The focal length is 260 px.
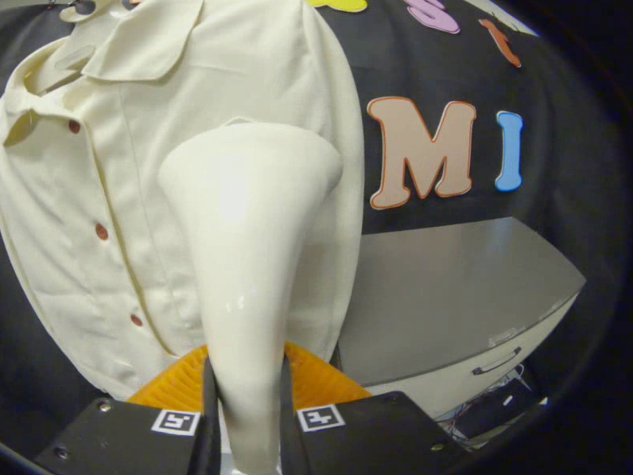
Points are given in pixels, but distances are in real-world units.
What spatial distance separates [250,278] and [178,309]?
15.2cm

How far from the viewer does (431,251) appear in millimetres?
456

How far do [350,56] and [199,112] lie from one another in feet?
1.703

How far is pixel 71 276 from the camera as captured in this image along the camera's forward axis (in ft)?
0.534

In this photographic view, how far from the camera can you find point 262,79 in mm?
143

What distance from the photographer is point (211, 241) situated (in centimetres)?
10.1

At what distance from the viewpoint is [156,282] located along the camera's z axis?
0.187 m

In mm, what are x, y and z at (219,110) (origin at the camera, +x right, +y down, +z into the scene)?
(-61, -100, 144)

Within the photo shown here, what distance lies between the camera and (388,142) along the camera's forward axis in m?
0.560

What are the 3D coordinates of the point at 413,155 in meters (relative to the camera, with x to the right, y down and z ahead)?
(0.257, -0.227, 0.584)

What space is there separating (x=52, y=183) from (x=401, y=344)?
0.413 meters

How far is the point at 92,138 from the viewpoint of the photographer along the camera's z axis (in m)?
0.121

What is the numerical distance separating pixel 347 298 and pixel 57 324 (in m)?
0.365

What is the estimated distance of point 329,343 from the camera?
0.250 meters

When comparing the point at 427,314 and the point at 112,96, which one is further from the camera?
the point at 427,314

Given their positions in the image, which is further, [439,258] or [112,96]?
[439,258]

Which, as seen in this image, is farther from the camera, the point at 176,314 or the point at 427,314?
the point at 427,314
